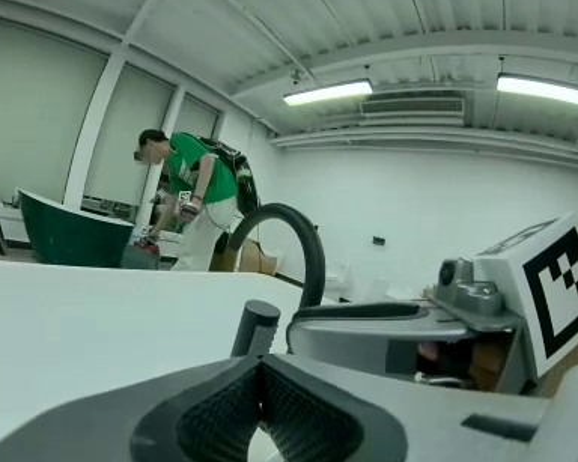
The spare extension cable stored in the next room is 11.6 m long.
How much distance separates the camera from the spot at (309,118) in m? -> 3.8 meters
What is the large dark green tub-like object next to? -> It is next to the person in the cap, near the windows.
Which has the larger distance to the camera, the tub at pixel (68,232) or the spot at (330,184)? -> the spot at (330,184)
Tell me the distance between the spot at (88,172) and the tub at pixel (68,232). Measure in m. -> 0.9 meters
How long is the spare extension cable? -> 11.6 m
whether the spot at (112,372) is farther from the viewer than the spot at (88,172)
Reply YES or NO. -> NO
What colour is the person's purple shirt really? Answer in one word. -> Green
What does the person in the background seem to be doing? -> They seem to be leaning over and handling something with a hand-held device.
